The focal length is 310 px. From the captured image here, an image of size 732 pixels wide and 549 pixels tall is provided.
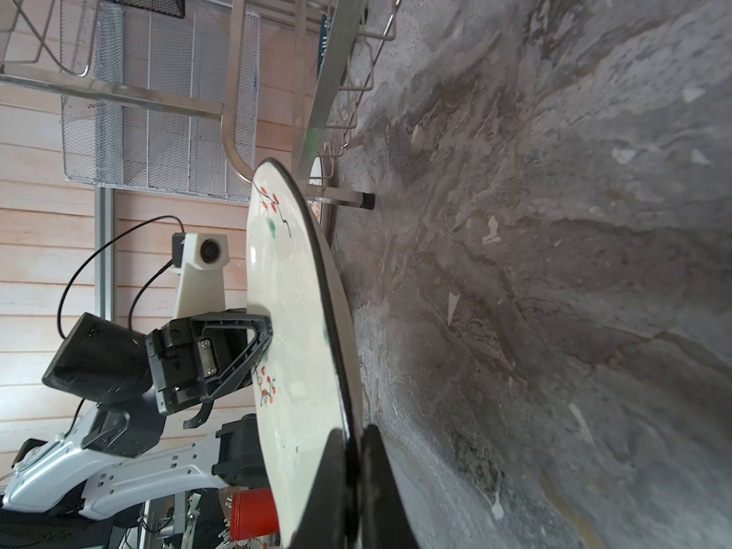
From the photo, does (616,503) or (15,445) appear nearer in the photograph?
(616,503)

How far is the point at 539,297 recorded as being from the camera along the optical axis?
132mm

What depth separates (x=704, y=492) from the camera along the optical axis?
0.276 ft

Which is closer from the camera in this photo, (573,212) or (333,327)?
(333,327)

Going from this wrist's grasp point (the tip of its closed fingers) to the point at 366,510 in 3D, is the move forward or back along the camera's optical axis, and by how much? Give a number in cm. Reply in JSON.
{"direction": "back", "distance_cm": 3.0}

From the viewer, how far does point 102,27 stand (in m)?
0.512

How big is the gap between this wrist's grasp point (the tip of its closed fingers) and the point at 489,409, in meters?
0.091

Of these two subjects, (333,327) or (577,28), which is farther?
(577,28)

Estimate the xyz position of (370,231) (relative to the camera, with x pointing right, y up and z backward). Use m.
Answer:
(0.003, 0.045, -0.338)

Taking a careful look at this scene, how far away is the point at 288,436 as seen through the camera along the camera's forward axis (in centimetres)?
17.3

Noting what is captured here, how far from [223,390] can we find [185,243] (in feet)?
0.400

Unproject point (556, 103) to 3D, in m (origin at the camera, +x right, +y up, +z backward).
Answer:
(0.077, 0.064, -0.126)

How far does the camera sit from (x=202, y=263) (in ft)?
0.827

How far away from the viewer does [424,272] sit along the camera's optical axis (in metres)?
0.223

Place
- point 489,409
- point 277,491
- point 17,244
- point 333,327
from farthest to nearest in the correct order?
point 17,244 → point 277,491 → point 489,409 → point 333,327

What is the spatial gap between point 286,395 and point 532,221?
15.4 centimetres

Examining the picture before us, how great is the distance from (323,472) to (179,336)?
210 millimetres

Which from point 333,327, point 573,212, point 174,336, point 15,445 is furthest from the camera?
point 15,445

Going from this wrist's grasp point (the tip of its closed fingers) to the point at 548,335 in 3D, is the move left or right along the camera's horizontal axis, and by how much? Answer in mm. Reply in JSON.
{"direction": "right", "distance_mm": 77}

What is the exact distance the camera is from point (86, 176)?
0.520 metres

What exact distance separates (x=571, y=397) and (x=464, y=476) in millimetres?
86

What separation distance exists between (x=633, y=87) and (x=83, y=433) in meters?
0.498

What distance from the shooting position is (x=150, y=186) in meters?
0.573

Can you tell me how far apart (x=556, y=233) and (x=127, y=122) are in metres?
0.703

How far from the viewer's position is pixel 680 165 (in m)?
0.090

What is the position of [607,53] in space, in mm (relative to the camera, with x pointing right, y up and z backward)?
(83, 71, -109)

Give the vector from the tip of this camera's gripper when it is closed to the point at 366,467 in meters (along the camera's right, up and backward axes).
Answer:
(0.003, 0.005, 0.020)
